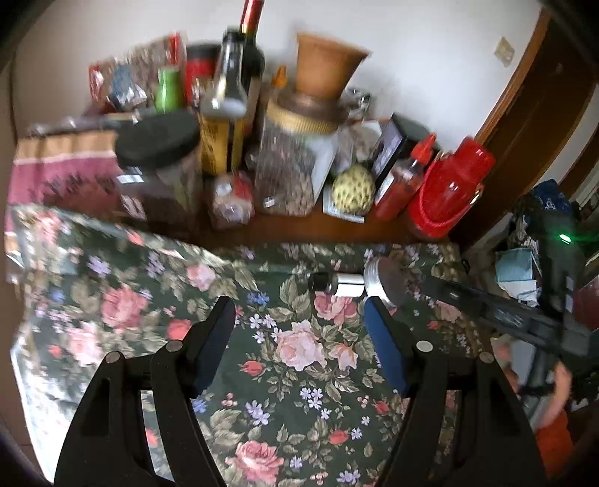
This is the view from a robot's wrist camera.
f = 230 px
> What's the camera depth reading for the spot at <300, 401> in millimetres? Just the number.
196
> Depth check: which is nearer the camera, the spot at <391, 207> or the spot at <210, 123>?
spot at <210, 123>
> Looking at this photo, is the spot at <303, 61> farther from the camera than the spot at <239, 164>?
no
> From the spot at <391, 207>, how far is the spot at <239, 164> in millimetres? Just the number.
255
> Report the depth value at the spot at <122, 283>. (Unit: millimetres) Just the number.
203
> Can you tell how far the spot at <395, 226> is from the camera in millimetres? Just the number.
385
